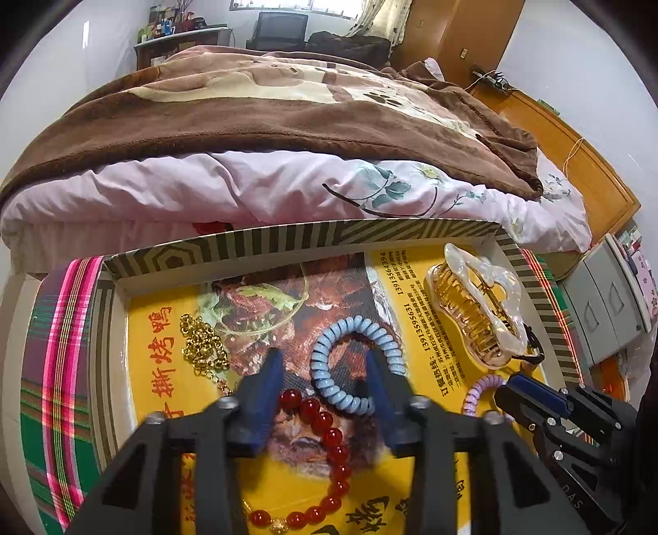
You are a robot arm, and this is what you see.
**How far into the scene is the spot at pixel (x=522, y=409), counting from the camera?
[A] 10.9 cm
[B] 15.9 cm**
A

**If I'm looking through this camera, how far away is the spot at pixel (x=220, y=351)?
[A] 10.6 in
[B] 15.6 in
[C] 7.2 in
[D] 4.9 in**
D

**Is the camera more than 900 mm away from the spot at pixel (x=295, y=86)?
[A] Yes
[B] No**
B

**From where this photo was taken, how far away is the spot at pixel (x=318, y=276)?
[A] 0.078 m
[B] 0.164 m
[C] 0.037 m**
B

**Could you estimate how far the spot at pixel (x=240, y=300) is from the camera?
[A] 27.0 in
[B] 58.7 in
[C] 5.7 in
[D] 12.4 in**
C

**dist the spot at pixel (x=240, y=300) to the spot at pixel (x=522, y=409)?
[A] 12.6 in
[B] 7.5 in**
B

